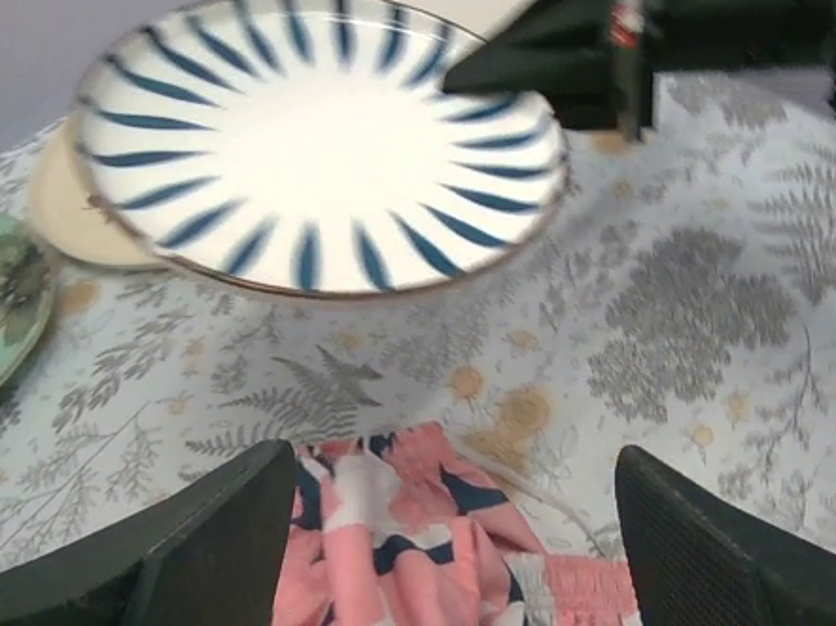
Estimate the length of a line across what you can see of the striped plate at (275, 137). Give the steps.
Real size: about 20.0 cm
Edges: (76, 143), (562, 143)
Apparent size = 562 - 76 = 486 px
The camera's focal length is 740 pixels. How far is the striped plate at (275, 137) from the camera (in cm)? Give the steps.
Depth = focal length * real size / apparent size = 740 * 20.0 / 486 = 30.5 cm
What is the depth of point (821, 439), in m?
0.404
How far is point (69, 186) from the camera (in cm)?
53.9
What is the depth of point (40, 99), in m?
0.595
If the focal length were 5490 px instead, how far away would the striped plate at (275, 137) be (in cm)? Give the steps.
Depth = focal length * real size / apparent size = 5490 * 20.0 / 486 = 225.9 cm
